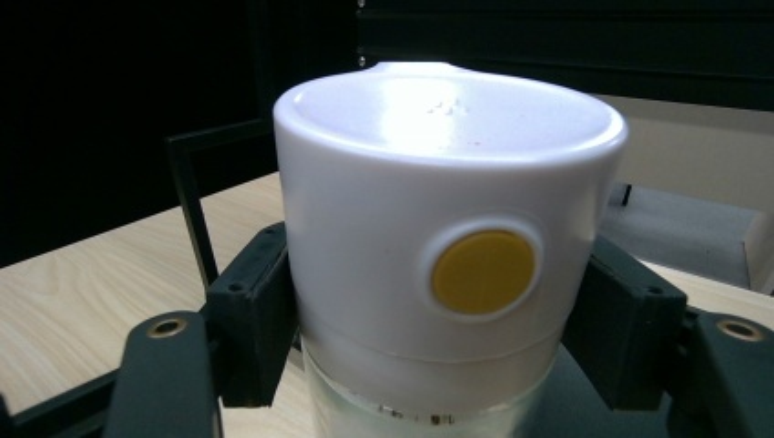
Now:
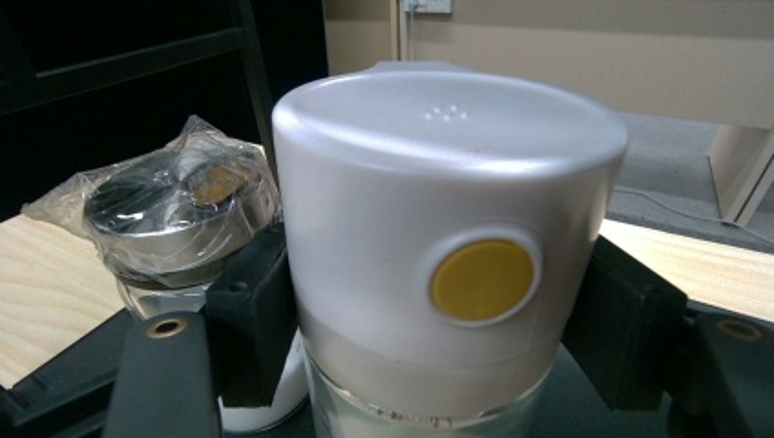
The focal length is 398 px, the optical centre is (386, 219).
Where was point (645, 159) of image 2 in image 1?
[677, 237]
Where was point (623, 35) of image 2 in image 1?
[652, 121]
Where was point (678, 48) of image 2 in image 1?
[703, 136]
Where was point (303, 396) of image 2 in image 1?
hidden
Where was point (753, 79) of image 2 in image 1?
out of view
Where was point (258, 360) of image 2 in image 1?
on the gripper
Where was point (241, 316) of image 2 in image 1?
on the gripper
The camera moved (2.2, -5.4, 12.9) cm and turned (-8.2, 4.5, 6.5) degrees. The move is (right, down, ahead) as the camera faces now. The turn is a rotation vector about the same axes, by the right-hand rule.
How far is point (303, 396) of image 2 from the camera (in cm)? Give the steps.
Same point in image 1: hidden, so can't triangulate
Depth ≈ 17.4 cm
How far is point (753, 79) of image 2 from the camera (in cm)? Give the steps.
Same point in image 1: out of view, so can't triangulate
Depth ≈ 108.2 cm
